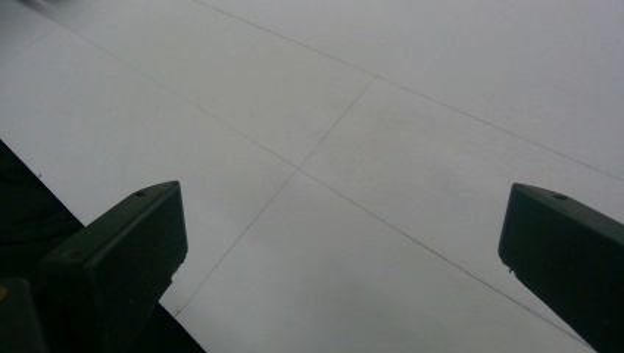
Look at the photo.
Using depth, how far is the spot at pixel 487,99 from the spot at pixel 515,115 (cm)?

Looks like 2.0 centimeters.

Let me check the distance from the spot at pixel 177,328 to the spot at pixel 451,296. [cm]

Roughly 14.2 centimeters in a straight line.

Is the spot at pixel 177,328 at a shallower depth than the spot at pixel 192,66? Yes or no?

yes

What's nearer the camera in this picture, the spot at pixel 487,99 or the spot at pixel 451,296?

I'd say the spot at pixel 451,296.

